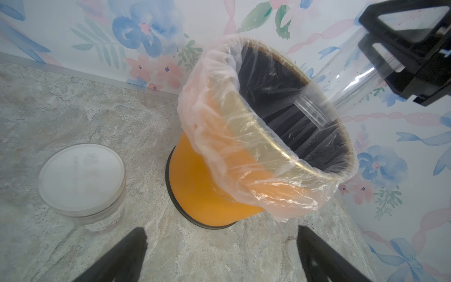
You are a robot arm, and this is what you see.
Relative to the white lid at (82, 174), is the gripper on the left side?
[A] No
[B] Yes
A

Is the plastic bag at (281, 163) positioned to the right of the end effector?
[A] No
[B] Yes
B

